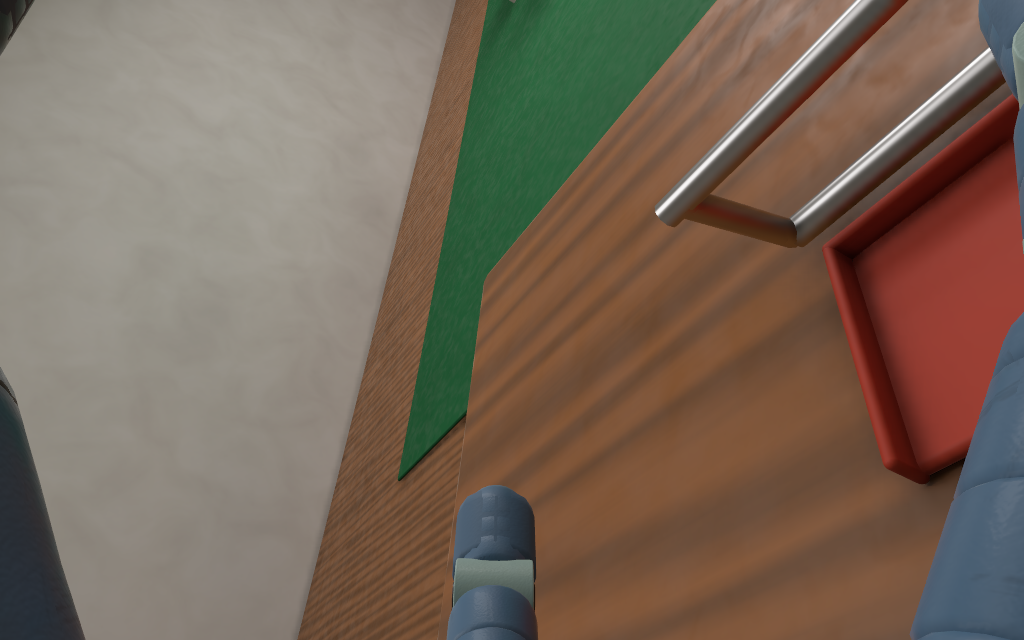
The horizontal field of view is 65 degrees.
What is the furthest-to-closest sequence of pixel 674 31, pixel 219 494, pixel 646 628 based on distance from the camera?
pixel 219 494
pixel 674 31
pixel 646 628

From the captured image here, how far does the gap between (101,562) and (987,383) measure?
153.55 inches

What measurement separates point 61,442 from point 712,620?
13.080ft

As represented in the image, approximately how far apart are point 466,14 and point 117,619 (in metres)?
5.545

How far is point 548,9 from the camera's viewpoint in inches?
171.06

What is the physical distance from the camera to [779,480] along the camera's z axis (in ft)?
1.225

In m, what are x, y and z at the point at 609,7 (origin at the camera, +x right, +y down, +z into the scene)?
(0.411, -1.319, 3.388)

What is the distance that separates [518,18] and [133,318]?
9.322ft

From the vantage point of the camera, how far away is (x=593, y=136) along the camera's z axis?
2925mm

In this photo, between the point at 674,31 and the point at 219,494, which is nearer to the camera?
the point at 674,31

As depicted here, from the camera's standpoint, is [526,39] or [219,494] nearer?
[219,494]

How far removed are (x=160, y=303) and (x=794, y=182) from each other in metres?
4.433

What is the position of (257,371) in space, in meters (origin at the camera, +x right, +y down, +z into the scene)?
(-1.411, 0.286, 4.453)

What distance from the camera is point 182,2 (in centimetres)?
588.4

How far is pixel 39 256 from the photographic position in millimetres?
4159

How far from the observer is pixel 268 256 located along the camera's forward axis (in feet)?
16.262

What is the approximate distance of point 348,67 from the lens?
21.338 ft

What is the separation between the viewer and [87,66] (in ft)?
16.596

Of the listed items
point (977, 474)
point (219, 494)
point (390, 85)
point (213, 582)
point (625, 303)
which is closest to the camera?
point (977, 474)

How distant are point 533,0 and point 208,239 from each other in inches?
94.59

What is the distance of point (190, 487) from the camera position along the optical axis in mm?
3890

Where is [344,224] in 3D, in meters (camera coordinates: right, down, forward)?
(-1.140, -0.650, 5.462)

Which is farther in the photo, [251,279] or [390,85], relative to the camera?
[390,85]
